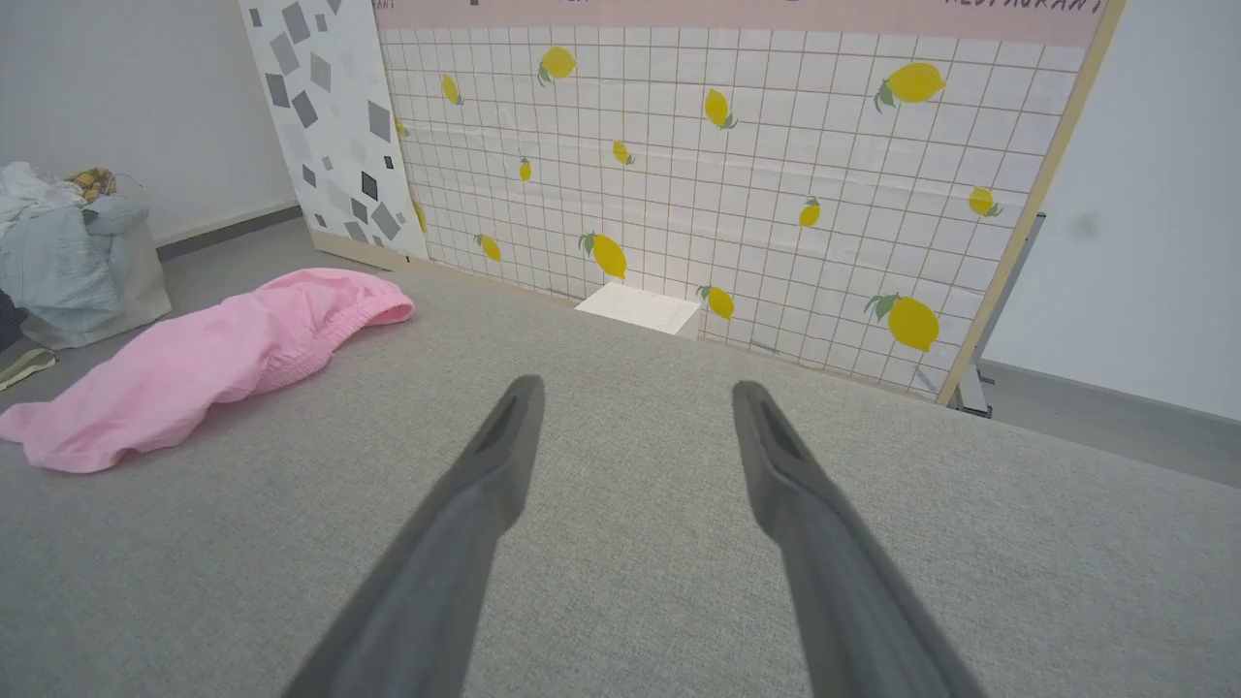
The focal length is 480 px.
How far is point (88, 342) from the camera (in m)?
1.100
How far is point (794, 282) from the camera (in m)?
0.804
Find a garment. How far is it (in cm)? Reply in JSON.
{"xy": [243, 347], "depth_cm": 33.7}
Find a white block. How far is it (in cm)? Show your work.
Location: (635, 306)
Edge pixels: (591, 294), (694, 321)
Span in pixels = sqrt((694 - 591)**2 + (321 - 294)**2) = 106 px
Real span ~ 21.4 cm
Distance from the camera = focal length * real span / span in pixels = 480 * 21.4 / 106 = 96.9 cm
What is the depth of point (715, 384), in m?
0.371
